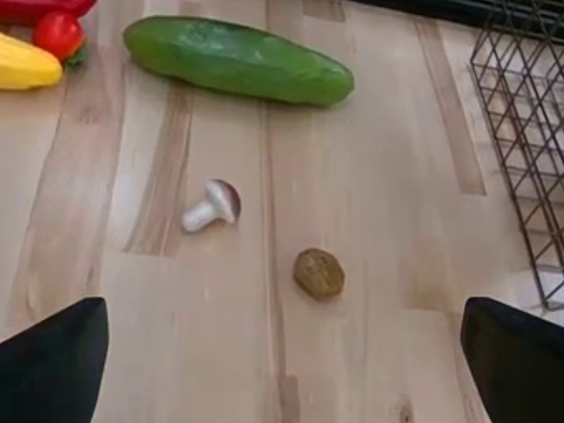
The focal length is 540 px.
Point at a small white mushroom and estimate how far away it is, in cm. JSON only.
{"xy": [219, 208], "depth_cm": 32.1}
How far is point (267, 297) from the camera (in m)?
0.312
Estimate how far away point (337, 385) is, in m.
0.294
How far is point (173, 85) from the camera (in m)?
0.383
